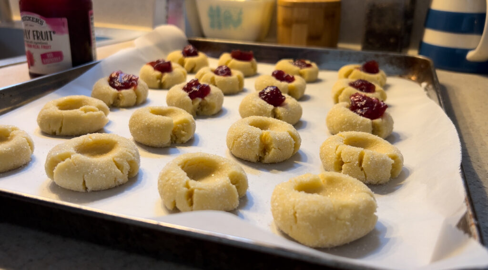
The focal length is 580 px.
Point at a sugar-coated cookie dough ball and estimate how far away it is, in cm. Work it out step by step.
Location: (324, 208)
Opposite edges: (271, 205), (374, 211)
Size in the image = sqrt((374 - 271)^2 + (211 - 205)^2) = 103 px
Physical size ≈ 4.4 cm
Distance = focal length * physical size / size in the image = 580 * 4.4 / 103 = 24.8 cm
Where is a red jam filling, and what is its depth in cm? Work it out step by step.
Location: (367, 106)
Opposite edges: (350, 101), (384, 111)
Size in the image = sqrt((384 - 350)^2 + (111 - 101)^2) = 35 px
Physical size ≈ 2.1 cm
Distance = focal length * physical size / size in the image = 580 * 2.1 / 35 = 34.8 cm
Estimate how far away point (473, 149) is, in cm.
32.7
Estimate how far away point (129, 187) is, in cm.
28.6
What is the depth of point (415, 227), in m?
0.259
